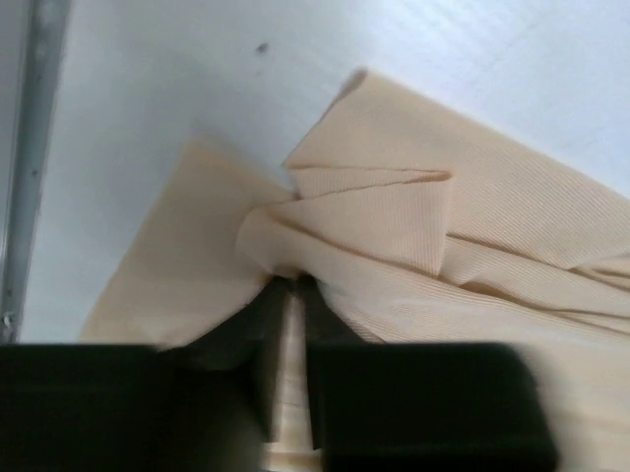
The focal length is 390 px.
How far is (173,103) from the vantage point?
110mm

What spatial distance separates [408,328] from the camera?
0.17 meters

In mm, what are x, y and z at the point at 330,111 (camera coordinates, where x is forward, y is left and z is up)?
(110, -6, 36)

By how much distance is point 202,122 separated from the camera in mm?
113

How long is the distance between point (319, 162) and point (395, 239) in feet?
0.12

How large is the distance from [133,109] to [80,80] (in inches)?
0.59

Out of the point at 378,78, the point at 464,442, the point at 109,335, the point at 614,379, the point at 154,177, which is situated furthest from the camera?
the point at 614,379

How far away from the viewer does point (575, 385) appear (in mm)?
212

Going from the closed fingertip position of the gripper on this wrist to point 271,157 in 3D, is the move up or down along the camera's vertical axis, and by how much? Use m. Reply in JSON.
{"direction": "up", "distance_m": 0.042}

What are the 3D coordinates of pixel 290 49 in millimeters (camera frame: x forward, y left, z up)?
(100, 4, 50)

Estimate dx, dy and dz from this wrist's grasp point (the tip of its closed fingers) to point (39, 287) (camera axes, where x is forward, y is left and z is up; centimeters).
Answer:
(1.1, 10.7, -0.3)

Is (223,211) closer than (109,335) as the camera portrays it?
Yes

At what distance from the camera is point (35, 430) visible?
3.0cm

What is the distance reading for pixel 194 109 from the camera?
0.363 ft

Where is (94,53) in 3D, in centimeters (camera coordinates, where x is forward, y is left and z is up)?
(10.0, 5.6, 4.9)

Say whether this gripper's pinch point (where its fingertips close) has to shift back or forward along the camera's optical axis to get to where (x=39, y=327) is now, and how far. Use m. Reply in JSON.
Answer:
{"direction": "forward", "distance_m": 0.030}

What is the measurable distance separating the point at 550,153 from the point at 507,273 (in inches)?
1.85

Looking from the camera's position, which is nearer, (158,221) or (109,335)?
(158,221)

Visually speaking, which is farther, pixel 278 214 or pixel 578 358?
pixel 578 358

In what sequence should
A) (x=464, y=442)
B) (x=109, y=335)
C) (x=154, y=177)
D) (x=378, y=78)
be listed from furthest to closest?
(x=109, y=335)
(x=154, y=177)
(x=378, y=78)
(x=464, y=442)

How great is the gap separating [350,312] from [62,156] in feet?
0.38

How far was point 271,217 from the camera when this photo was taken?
0.432 ft

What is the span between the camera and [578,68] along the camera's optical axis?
10.3 cm

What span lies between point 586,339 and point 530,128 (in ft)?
0.38

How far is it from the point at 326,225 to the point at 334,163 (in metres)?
0.02

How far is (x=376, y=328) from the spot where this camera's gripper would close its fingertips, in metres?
0.04

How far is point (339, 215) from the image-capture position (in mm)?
129
